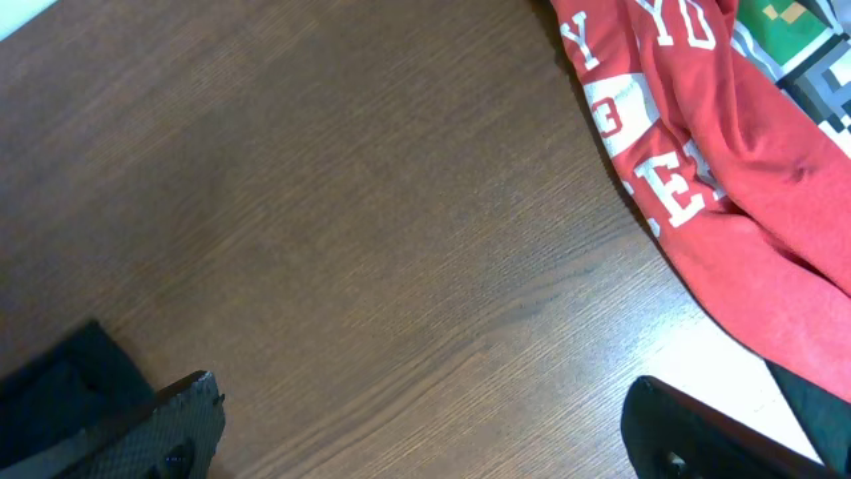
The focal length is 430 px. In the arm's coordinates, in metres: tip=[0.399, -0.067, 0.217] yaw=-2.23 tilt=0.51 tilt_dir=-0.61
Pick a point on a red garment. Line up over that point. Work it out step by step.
Red garment: at (751, 228)
Going straight down, the gripper lands at: (430, 310)
Gap right in the picture ≈ 0.221 m
Gap up in the picture ≈ 0.060 m
Picture right, in the arm's axes = (cos(yaw), sin(yaw)) = (cos(-2.23), sin(-2.23)) = (-0.612, -0.790)
Picture up, in the arm's axes = (-sin(yaw), cos(yaw)) = (0.790, -0.612)
Move = gap right × picture right + gap up × picture up = 0.221 × (-0.612, -0.790) + 0.060 × (0.790, -0.612) = (-0.088, -0.211) m
New position = tip + move = (0.399, -0.067) + (-0.088, -0.211) = (0.311, -0.278) m
Length of the move = √((-0.088)² + (-0.211)²) = 0.229 m
Lined up already (within 0.02 m)? 0.229 ≥ 0.02, so no
